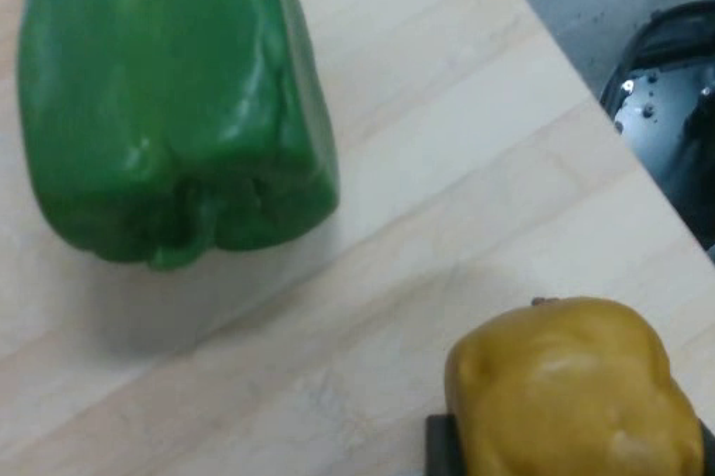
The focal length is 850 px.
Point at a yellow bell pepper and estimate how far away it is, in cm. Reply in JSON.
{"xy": [583, 447], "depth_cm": 15.5}
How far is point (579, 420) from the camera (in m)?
0.157
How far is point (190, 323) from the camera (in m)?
0.235
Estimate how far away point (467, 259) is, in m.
0.240
